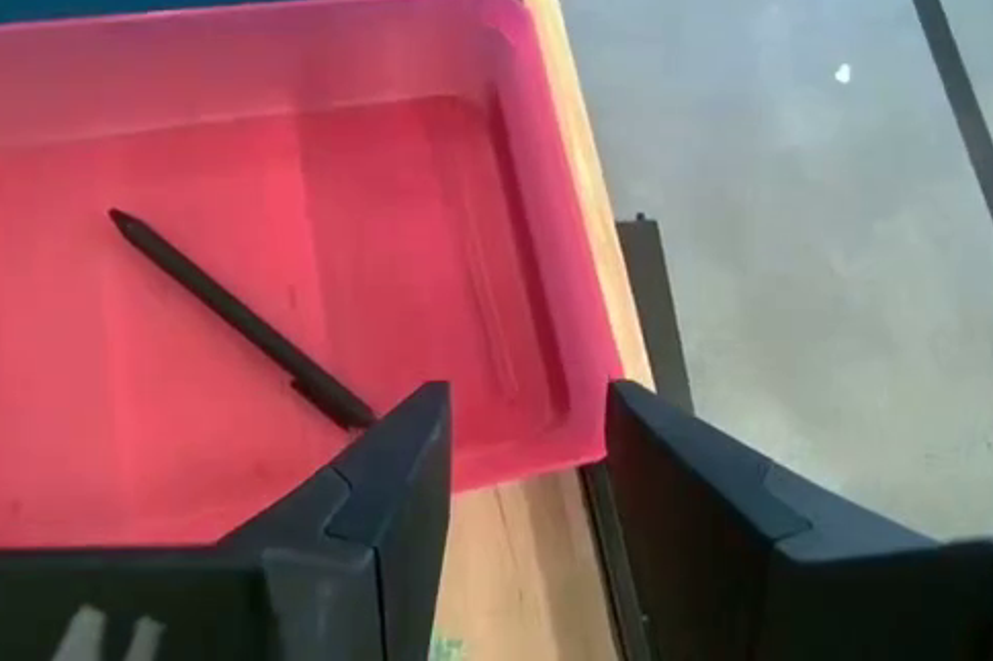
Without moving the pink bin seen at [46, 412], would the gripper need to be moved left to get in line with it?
yep
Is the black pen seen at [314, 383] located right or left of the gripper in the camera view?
left
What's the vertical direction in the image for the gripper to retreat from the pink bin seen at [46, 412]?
up
